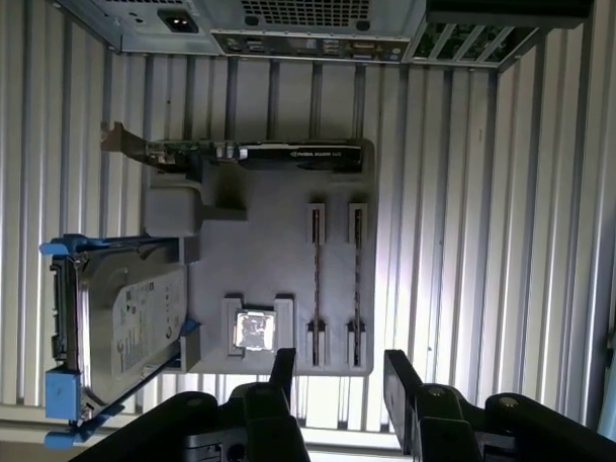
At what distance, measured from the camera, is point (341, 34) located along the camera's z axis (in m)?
0.304

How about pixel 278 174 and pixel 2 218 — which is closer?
pixel 278 174

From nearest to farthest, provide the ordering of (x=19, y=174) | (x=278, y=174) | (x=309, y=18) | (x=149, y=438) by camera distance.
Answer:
(x=149, y=438) < (x=309, y=18) < (x=278, y=174) < (x=19, y=174)

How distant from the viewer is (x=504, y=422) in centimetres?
10.2

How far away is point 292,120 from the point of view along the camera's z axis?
365 millimetres

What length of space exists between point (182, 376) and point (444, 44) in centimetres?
36.9

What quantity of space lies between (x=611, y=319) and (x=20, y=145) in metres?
0.575

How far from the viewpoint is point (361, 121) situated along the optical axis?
362mm

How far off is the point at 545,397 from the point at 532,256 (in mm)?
132

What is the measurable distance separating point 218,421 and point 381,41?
296 millimetres

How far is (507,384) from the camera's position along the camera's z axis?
36.2 cm

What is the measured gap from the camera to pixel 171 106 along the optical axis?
14.65 inches

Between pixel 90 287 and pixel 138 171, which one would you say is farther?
pixel 138 171

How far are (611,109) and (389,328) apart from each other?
0.914 ft

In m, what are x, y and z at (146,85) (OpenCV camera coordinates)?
(-0.150, -0.135, 0.373)

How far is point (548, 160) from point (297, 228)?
0.234 metres

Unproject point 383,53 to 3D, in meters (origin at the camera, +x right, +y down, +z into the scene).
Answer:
(0.062, -0.145, 0.327)

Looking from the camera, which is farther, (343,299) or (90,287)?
(343,299)

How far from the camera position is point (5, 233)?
1.261 feet

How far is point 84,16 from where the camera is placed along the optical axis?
311 mm

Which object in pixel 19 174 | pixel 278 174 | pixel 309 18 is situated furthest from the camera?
pixel 19 174

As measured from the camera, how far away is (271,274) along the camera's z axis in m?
0.362

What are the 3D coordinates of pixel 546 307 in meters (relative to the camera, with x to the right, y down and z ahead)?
(0.218, 0.070, 0.359)
